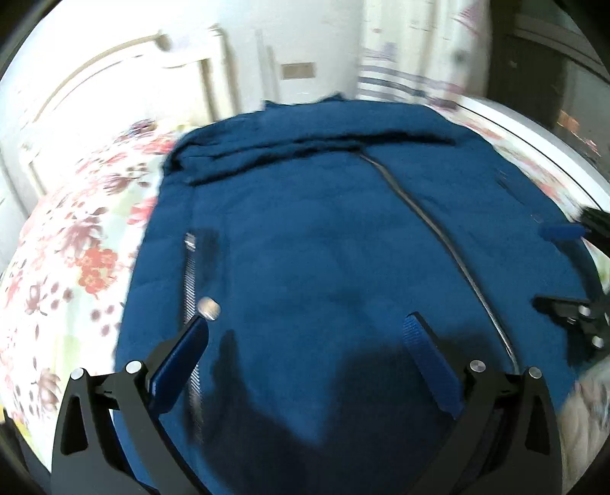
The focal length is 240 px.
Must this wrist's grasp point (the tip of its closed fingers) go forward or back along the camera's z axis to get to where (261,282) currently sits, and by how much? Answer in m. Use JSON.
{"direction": "forward", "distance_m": 0.020}

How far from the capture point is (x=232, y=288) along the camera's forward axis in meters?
0.150

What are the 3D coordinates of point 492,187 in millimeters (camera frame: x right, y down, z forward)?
(220, -77, 206)

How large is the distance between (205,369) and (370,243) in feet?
0.443

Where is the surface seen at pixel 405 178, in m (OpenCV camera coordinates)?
(0.100, -0.075, 0.215)

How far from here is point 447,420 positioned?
82 mm

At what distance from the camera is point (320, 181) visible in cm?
22.2

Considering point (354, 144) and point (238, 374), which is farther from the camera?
point (354, 144)

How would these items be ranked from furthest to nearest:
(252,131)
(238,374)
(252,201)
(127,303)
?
(252,131) → (252,201) → (127,303) → (238,374)

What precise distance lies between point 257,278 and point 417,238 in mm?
118

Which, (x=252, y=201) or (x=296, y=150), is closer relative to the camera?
(x=252, y=201)

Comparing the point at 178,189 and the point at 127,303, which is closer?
the point at 127,303

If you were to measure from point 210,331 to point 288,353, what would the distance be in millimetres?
51

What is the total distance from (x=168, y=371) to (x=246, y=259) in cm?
10.5

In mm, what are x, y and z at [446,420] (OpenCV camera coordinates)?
(72, 87, 82)

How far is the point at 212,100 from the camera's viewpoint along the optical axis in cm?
92.5

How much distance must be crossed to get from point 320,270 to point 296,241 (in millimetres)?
32

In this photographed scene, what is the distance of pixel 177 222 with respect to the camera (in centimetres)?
20.5

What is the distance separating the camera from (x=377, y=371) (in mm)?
106

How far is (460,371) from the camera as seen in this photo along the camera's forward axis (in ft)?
0.205

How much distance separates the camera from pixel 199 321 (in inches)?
4.05

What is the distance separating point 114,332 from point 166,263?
7.8cm

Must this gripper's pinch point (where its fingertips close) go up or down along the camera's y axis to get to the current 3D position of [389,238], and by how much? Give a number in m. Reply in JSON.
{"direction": "up", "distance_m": 0.045}

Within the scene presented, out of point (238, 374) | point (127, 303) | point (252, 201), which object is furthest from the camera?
point (252, 201)

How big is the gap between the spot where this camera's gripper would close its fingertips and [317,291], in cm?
1.7

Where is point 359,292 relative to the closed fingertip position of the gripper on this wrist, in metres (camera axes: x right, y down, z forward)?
(0.032, -0.010, 0.008)

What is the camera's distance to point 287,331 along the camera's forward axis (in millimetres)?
126
